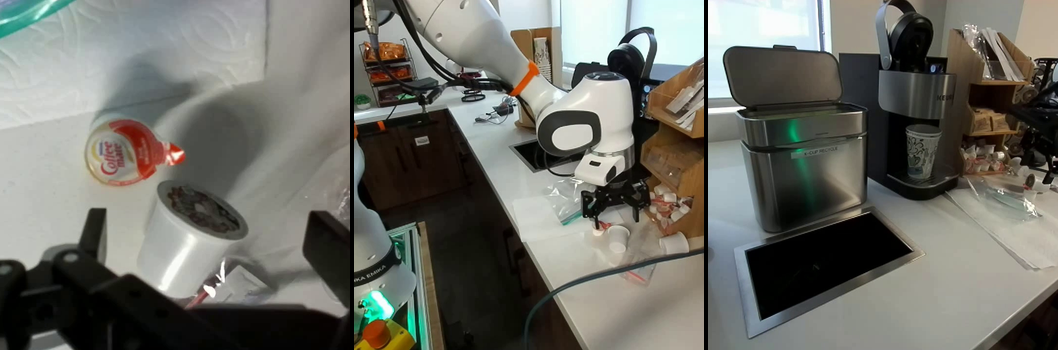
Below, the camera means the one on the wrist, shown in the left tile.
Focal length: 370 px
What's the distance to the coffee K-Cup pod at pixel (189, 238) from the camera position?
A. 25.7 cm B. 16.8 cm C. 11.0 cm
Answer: B
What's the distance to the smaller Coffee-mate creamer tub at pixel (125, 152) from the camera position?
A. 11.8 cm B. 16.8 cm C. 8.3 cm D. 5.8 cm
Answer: B
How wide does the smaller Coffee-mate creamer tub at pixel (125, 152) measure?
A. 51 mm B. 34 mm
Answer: B
